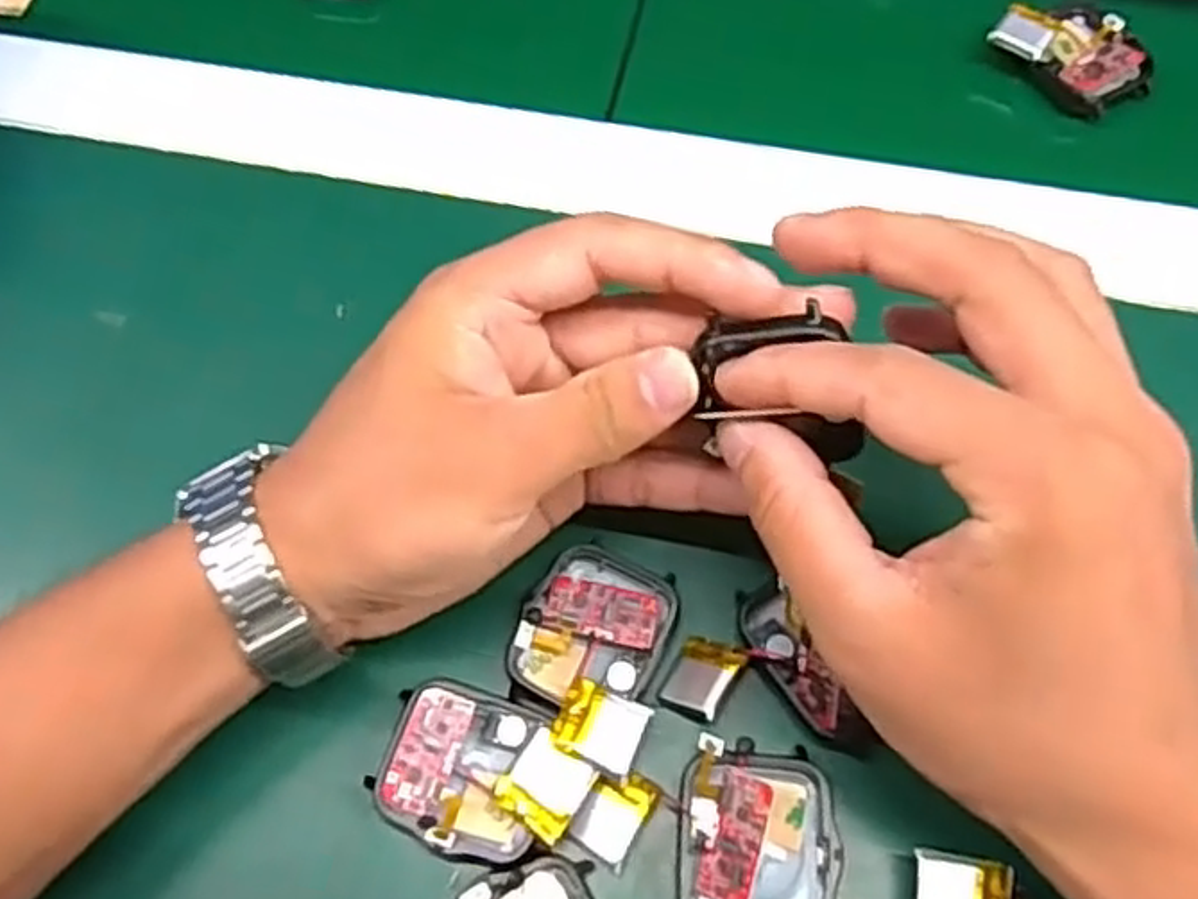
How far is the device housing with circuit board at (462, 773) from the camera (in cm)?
27.6
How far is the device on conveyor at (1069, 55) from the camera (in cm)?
39.1
